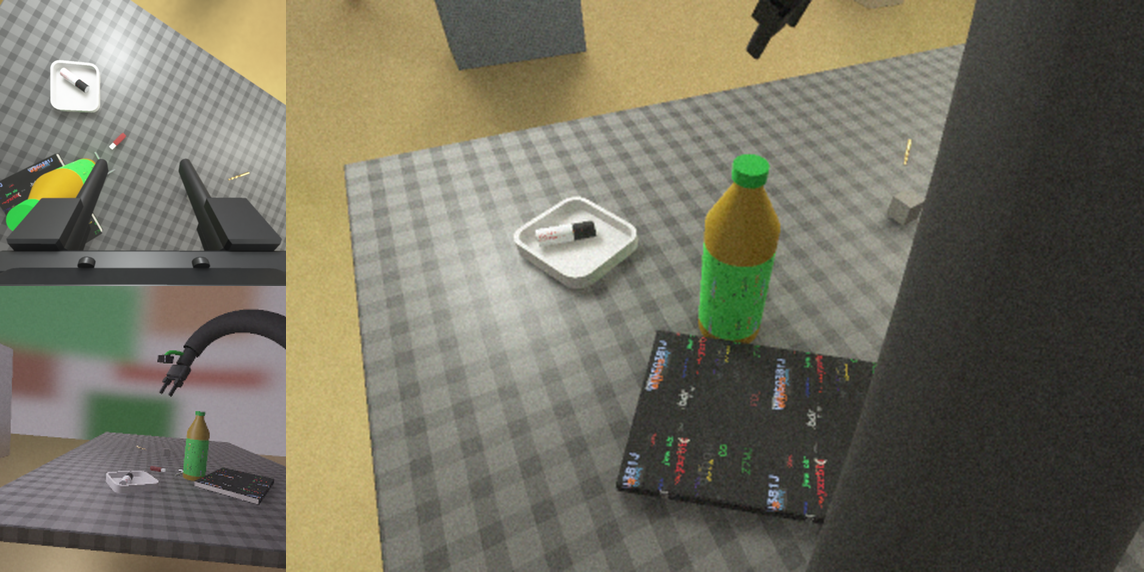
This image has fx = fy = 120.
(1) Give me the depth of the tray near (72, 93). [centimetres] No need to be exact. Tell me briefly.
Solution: 33 centimetres.
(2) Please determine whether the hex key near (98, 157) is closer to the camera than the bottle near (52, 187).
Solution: no
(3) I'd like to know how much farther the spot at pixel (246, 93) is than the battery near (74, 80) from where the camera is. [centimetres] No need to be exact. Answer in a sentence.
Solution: I'd say 10 centimetres.
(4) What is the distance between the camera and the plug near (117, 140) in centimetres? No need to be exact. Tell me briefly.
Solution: Around 34 centimetres.
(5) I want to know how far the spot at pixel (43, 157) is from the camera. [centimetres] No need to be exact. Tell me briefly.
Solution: Estimated at 32 centimetres.
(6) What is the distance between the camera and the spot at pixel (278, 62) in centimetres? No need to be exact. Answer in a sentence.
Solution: The spot at pixel (278, 62) sits about 118 centimetres away.
